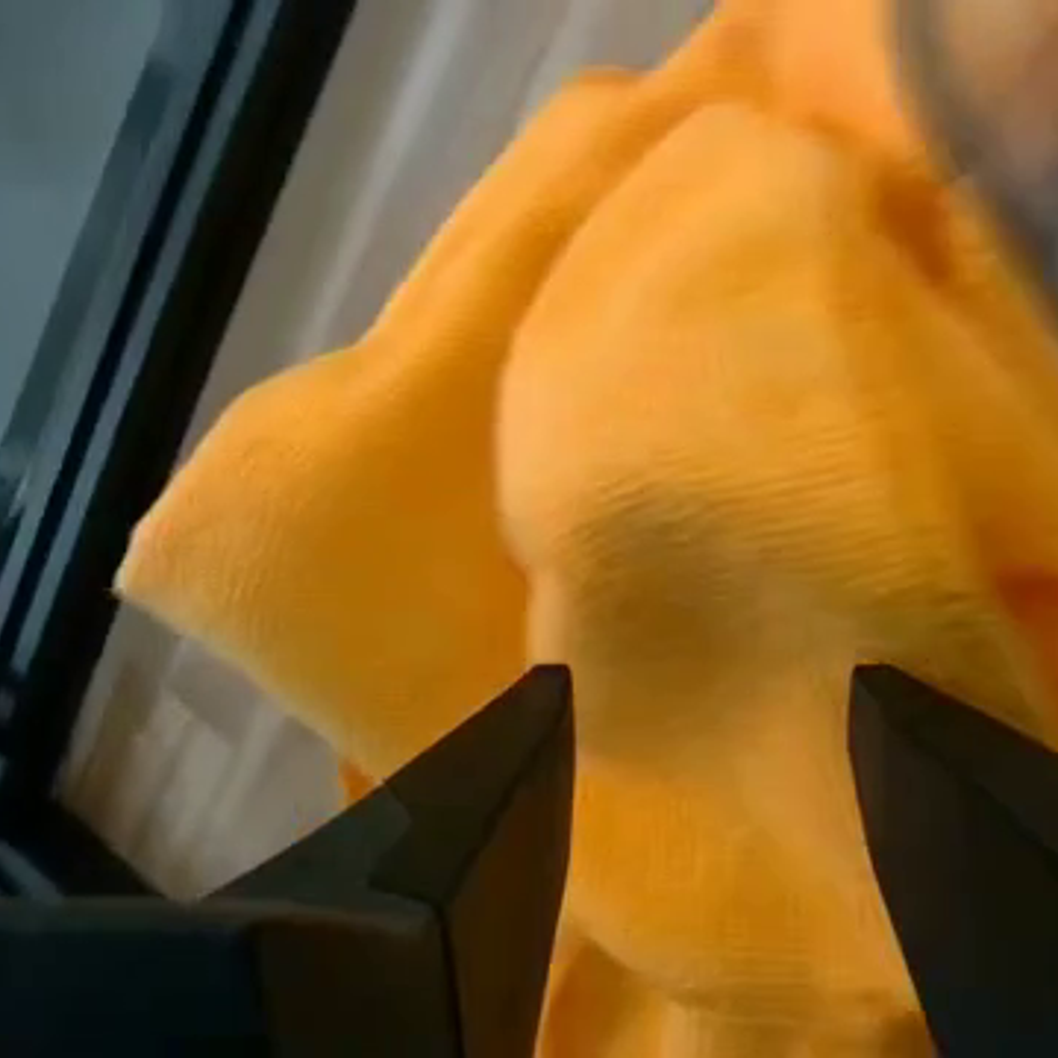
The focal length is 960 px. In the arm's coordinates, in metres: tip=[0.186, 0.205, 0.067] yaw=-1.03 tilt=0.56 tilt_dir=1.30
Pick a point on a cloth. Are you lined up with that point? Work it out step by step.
Cloth: pixel (692, 636)
Where the gripper would land: (751, 692)
Gap right in the picture ≈ -0.007 m
Gap up in the picture ≈ 0.006 m
Picture right, in the arm's axes = (cos(yaw), sin(yaw)) = (cos(-1.03), sin(-1.03)) = (0.515, -0.857)
Picture up, in the arm's axes = (-sin(yaw), cos(yaw)) = (0.857, 0.515)
Move = gap right · picture right + gap up · picture up = -0.007 · (0.515, -0.857) + 0.006 · (0.857, 0.515) = (0.002, 0.009) m
New position = tip + move = (0.186, 0.205) + (0.002, 0.009) = (0.188, 0.214) m
Length of the move = √(0.002² + 0.009²) = 0.009 m
Lined up (within 0.02 m)? 0.009 < 0.02, so yes
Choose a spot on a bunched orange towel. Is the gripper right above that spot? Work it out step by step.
Bunched orange towel: pixel (706, 442)
Where the gripper would land: (751, 692)
Gap right in the picture ≈ -0.002 m
Gap up in the picture ≈ 0.030 m
Picture right, in the arm's axes = (cos(yaw), sin(yaw)) = (cos(-1.03), sin(-1.03)) = (0.515, -0.857)
Picture up, in the arm's axes = (-sin(yaw), cos(yaw)) = (0.857, 0.515)
Move = gap right · picture right + gap up · picture up = -0.002 · (0.515, -0.857) + 0.030 · (0.857, 0.515) = (0.025, 0.017) m
New position = tip + move = (0.186, 0.205) + (0.025, 0.017) = (0.211, 0.222) m
Length of the move = √(0.025² + 0.017²) = 0.030 m
Lined up (within 0.02 m)? 0.030 ≥ 0.02, so no
